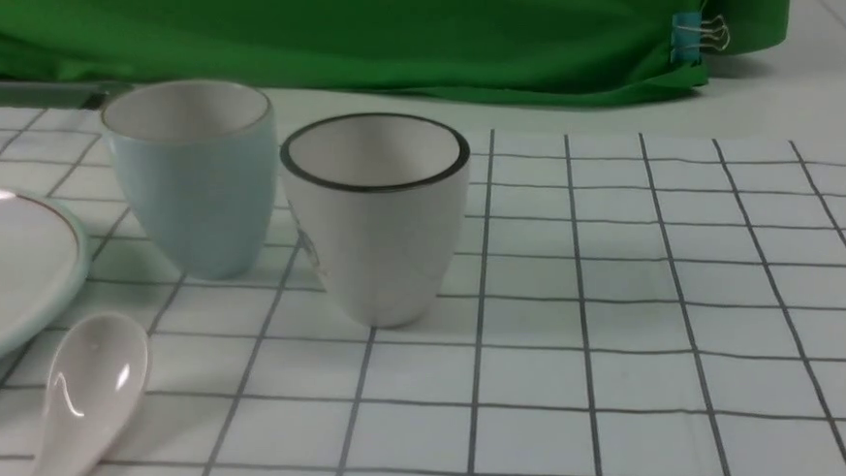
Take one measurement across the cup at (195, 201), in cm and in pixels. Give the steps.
Actual size ≈ 9.1 cm
Opposite edges: (183, 80), (204, 279)
Apparent size = √((204 − 183)² + (279 − 80)²) = 200 px
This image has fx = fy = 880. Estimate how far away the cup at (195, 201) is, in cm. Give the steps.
Depth = focal length × actual size ÷ apparent size = 880 × 9.1 ÷ 200 = 40.0 cm
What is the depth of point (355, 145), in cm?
38.8
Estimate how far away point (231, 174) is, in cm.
37.9
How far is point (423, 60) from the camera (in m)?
0.61
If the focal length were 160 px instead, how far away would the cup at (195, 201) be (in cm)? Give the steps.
Depth = focal length × actual size ÷ apparent size = 160 × 9.1 ÷ 200 = 7.3 cm
